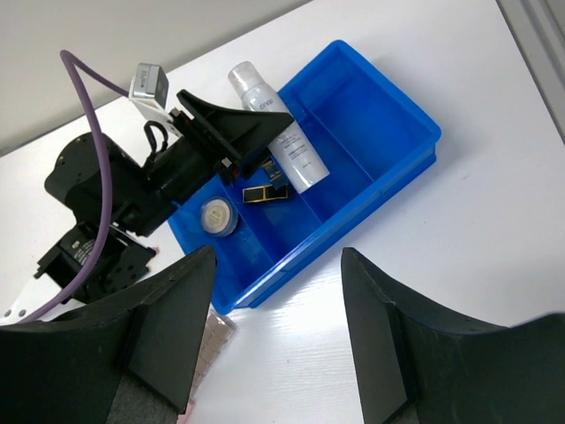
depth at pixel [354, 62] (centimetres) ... 44.1
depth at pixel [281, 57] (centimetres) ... 58.9
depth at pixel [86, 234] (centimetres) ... 33.2
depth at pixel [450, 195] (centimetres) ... 44.1
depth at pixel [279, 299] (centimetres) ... 49.8
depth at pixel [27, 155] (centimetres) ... 80.5
